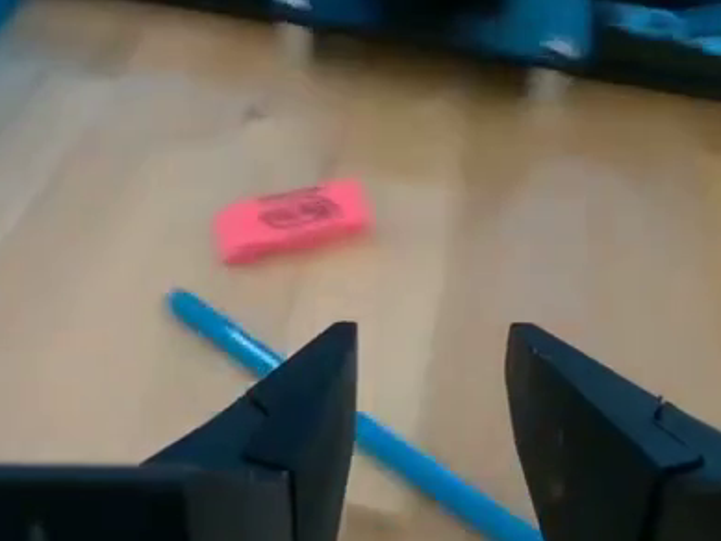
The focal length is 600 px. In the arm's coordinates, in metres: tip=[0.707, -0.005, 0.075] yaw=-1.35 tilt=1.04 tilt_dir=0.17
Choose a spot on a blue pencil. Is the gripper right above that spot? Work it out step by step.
Blue pencil: at (501, 527)
Spot straight below the gripper: (402, 468)
Gap right in the picture ≈ 0.026 m
Gap up in the picture ≈ -0.014 m
Picture right, in the arm's axes = (cos(yaw), sin(yaw)) = (cos(-1.35), sin(-1.35)) = (0.219, -0.976)
Picture up, in the arm's axes = (-sin(yaw), cos(yaw)) = (0.976, 0.219)
Move = gap right * picture right + gap up * picture up = 0.026 * (0.219, -0.976) + (-0.014) * (0.976, 0.219) = (-0.008, -0.028) m
Target = tip + move = (0.707, -0.005) + (-0.008, -0.028) = (0.699, -0.033) m
Length of the move = sqrt((-0.008)^2 + (-0.028)^2) = 0.029 m
Lined up (within 0.02 m)? 0.029 >= 0.02, so no
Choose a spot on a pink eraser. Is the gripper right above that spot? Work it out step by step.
Pink eraser: at (275, 223)
Spot straight below the gripper: (402, 468)
Gap right in the picture ≈ -0.041 m
Gap up in the picture ≈ 0.077 m
Picture right, in the arm's axes = (cos(yaw), sin(yaw)) = (cos(-1.35), sin(-1.35)) = (0.219, -0.976)
Picture up, in the arm's axes = (-sin(yaw), cos(yaw)) = (0.976, 0.219)
Move = gap right * picture right + gap up * picture up = -0.041 * (0.219, -0.976) + 0.077 * (0.976, 0.219) = (0.066, 0.057) m
Target = tip + move = (0.707, -0.005) + (0.066, 0.057) = (0.773, 0.052) m
Length of the move = sqrt(0.066^2 + 0.057^2) = 0.087 m
Lined up (within 0.02 m)? 0.087 >= 0.02, so no
